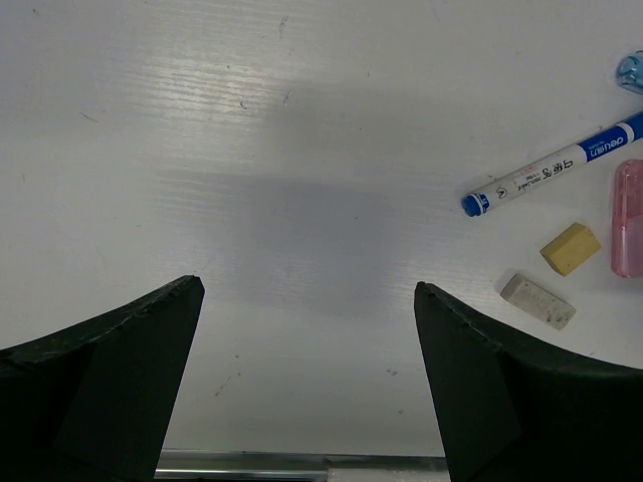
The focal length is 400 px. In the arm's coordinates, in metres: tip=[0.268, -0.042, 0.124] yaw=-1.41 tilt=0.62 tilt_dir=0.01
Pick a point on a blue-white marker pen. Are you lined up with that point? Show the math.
Blue-white marker pen: at (575, 156)
Going straight down, the gripper lands at: (294, 223)
Gap right in the picture ≈ 0.178 m
Gap up in the picture ≈ 0.045 m
Picture right, in the arm's axes = (cos(yaw), sin(yaw)) = (cos(-1.41), sin(-1.41)) = (0.160, -0.987)
Picture up, in the arm's axes = (-sin(yaw), cos(yaw)) = (0.987, 0.160)
Move = gap right × picture right + gap up × picture up = 0.178 × (0.160, -0.987) + 0.045 × (0.987, 0.160) = (0.073, -0.168) m
Goal = tip + move = (0.268, -0.042) + (0.073, -0.168) = (0.341, -0.210) m
Length of the move = √(0.073² + (-0.168)²) = 0.183 m
Lined up (within 0.02 m)? 0.183 ≥ 0.02, so no
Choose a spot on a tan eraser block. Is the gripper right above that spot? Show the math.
Tan eraser block: at (577, 245)
Going straight down, the gripper lands at: (294, 223)
Gap right in the picture ≈ 0.194 m
Gap up in the picture ≈ -0.015 m
Picture right, in the arm's axes = (cos(yaw), sin(yaw)) = (cos(-1.41), sin(-1.41)) = (0.160, -0.987)
Picture up, in the arm's axes = (-sin(yaw), cos(yaw)) = (0.987, 0.160)
Move = gap right × picture right + gap up × picture up = 0.194 × (0.160, -0.987) + (-0.015) × (0.987, 0.160) = (0.016, -0.194) m
Goal = tip + move = (0.268, -0.042) + (0.016, -0.194) = (0.284, -0.236) m
Length of the move = √(0.016² + (-0.194)²) = 0.195 m
Lined up (within 0.02 m)? 0.195 ≥ 0.02, so no
